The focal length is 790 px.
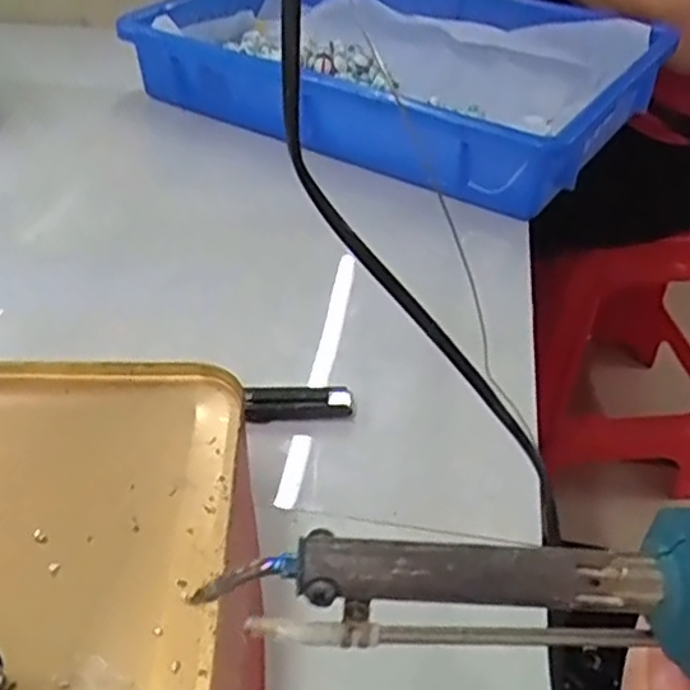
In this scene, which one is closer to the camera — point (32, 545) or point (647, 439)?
point (32, 545)

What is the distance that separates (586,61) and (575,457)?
77.5cm

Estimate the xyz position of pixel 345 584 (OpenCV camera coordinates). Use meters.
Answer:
(0.000, 0.052, 0.172)

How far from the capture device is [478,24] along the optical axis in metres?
0.67

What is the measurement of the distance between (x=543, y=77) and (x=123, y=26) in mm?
340

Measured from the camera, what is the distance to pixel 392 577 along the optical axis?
0.17 metres

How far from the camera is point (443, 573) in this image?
0.17m

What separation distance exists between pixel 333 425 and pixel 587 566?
20.2cm

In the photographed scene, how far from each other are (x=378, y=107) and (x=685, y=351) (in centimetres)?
106.0

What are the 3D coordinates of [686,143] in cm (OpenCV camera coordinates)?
(39.7, -23.4, 93.0)

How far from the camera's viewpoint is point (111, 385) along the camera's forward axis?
0.30 meters

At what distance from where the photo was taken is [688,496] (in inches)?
52.72

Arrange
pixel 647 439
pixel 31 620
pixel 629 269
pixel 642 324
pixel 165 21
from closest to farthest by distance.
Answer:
pixel 31 620 → pixel 165 21 → pixel 629 269 → pixel 647 439 → pixel 642 324

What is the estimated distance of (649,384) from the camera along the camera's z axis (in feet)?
5.12

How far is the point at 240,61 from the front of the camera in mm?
560

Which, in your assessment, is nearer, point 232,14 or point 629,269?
point 232,14

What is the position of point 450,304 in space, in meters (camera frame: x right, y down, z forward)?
(0.073, -0.028, 0.546)

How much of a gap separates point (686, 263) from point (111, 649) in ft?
3.43

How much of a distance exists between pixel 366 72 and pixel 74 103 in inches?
9.30

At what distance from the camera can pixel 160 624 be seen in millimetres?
224

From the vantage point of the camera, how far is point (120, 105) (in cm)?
63.3

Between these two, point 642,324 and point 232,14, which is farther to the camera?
point 642,324

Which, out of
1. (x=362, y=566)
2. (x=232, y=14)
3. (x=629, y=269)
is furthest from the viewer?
(x=629, y=269)
